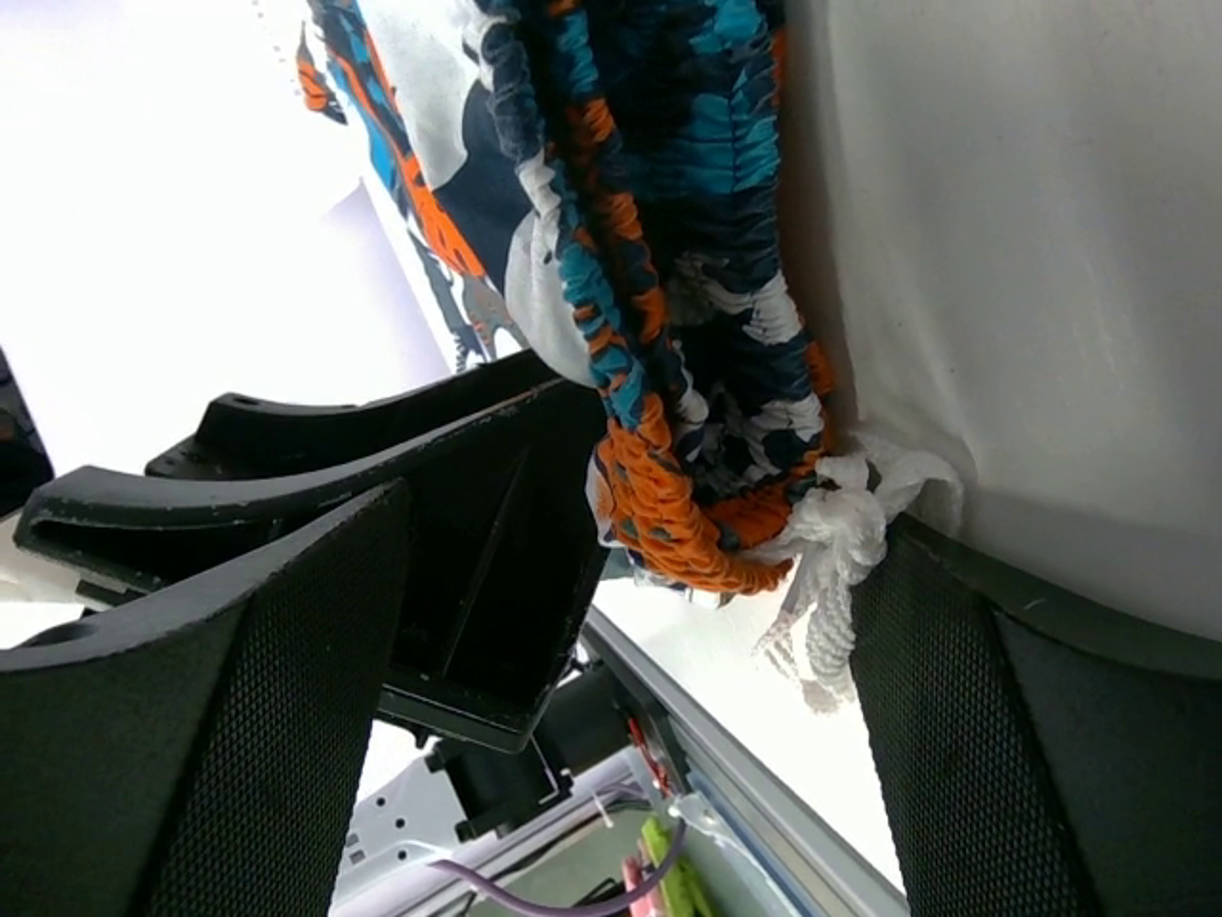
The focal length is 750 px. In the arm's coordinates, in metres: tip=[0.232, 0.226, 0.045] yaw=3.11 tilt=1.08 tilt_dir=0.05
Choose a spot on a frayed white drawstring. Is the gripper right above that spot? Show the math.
Frayed white drawstring: at (833, 533)
Spot straight below the gripper: (772, 471)
Gap right in the picture ≈ 0.030 m
Gap up in the picture ≈ 0.032 m, ignoring height (the point only appears below the landing spot because of the viewpoint)
Picture right, in the arm's axes = (cos(yaw), sin(yaw)) = (cos(3.11), sin(3.11)) = (-1.000, 0.032)
Picture up, in the arm's axes = (-sin(yaw), cos(yaw)) = (-0.032, -1.000)
Move = gap right × picture right + gap up × picture up = 0.030 × (-1.000, 0.032) + 0.032 × (-0.032, -1.000) = (-0.031, -0.031) m
Target = tip + move = (0.232, 0.226) + (-0.031, -0.031) = (0.201, 0.195) m
Distance to move = √((-0.031)² + (-0.031)²) = 0.044 m
Lined up (within 0.02 m)? 0.044 ≥ 0.02, so no
